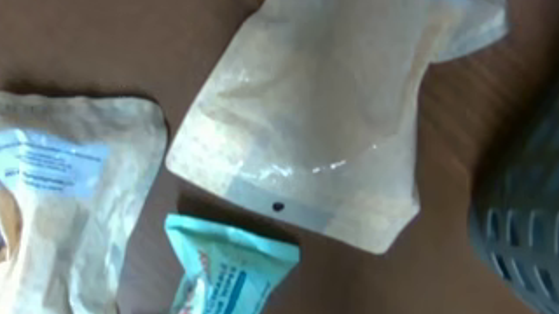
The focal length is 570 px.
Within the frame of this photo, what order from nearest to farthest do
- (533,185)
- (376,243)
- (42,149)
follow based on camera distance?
1. (42,149)
2. (533,185)
3. (376,243)

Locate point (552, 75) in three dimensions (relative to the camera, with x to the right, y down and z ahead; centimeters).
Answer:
(18.4, -5.5, 42.1)

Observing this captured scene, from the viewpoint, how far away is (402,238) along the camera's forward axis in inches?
15.50

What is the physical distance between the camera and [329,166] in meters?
0.345

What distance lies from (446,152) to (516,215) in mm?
80

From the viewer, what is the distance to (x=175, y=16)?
1.196ft

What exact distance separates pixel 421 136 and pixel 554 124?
78mm

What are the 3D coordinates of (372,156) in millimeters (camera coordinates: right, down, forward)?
(52, 0, 342)

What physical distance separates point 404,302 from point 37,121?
0.262m

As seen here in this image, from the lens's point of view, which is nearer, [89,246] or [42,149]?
[42,149]

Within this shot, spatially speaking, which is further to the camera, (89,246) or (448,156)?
(448,156)

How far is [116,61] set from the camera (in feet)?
1.165

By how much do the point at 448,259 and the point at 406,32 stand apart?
0.157m

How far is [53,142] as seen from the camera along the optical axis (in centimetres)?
29.5

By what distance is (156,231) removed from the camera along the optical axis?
1.172 feet

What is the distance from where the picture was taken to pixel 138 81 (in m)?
0.358

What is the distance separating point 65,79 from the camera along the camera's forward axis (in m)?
0.348

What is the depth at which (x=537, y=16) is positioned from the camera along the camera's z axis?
1.377ft

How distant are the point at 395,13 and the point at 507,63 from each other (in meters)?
0.114

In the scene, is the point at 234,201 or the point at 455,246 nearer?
the point at 234,201

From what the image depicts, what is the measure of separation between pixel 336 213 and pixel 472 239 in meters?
0.101

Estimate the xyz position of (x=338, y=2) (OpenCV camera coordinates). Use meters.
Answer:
(0.033, -0.093, 0.352)

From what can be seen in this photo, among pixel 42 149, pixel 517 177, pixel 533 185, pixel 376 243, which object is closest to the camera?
pixel 42 149
